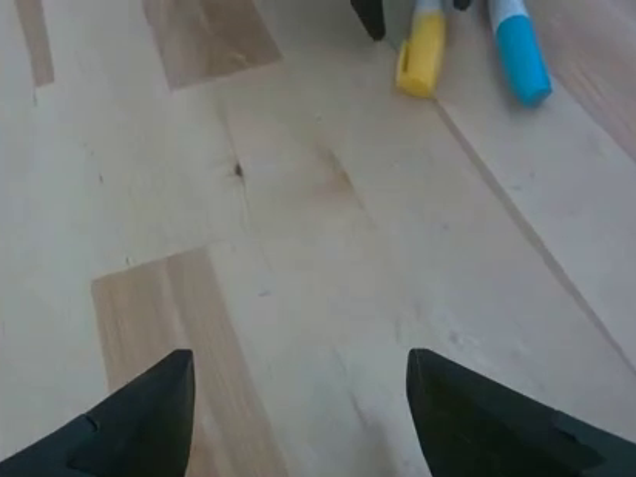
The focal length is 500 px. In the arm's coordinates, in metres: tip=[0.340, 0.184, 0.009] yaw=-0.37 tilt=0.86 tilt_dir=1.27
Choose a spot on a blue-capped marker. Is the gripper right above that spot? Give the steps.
Blue-capped marker: pixel (517, 40)
Where the gripper would land: (302, 399)
Offset right in the image ~ 0.081 m
Offset up in the image ~ 0.125 m
Image right, in the arm's axes = (cos(yaw), sin(yaw)) = (cos(-0.37), sin(-0.37)) = (0.932, -0.362)
Image up, in the arm's axes = (-sin(yaw), cos(yaw)) = (0.362, 0.932)
Move = offset right * image right + offset up * image up = 0.081 * (0.932, -0.362) + 0.125 * (0.362, 0.932) = (0.121, 0.087) m
Goal = tip + move = (0.340, 0.184) + (0.121, 0.087) = (0.461, 0.271) m
Length of the move = sqrt(0.121**2 + 0.087**2) = 0.149 m
Lined up (within 0.02 m)? 0.149 >= 0.02, so no
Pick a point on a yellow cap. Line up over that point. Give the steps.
Yellow cap: pixel (422, 53)
Where the gripper would land: (302, 399)
Offset right in the image ~ 0.049 m
Offset up in the image ~ 0.123 m
Image right, in the arm's axes = (cos(yaw), sin(yaw)) = (cos(-0.37), sin(-0.37)) = (0.932, -0.362)
Image up, in the arm's axes = (-sin(yaw), cos(yaw)) = (0.362, 0.932)
Move = offset right * image right + offset up * image up = 0.049 * (0.932, -0.362) + 0.123 * (0.362, 0.932) = (0.090, 0.097) m
Goal = tip + move = (0.340, 0.184) + (0.090, 0.097) = (0.430, 0.281) m
Length of the move = sqrt(0.090**2 + 0.097**2) = 0.132 m
Lined up already (within 0.02 m)? 0.132 >= 0.02, so no
